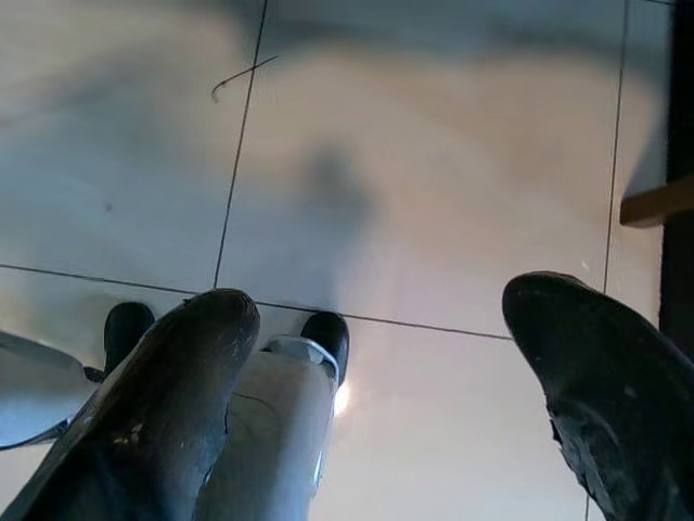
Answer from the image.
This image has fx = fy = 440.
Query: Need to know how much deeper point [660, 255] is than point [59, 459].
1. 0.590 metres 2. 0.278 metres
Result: 1
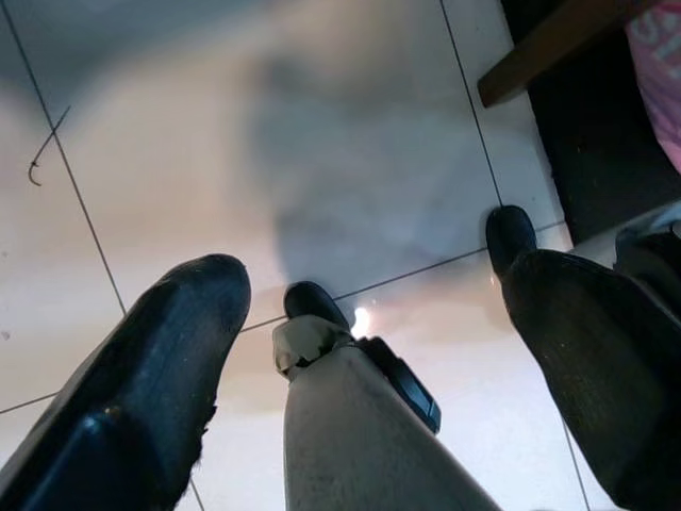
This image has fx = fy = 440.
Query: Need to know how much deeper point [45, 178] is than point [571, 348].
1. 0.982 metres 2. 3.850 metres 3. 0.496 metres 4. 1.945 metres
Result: 3
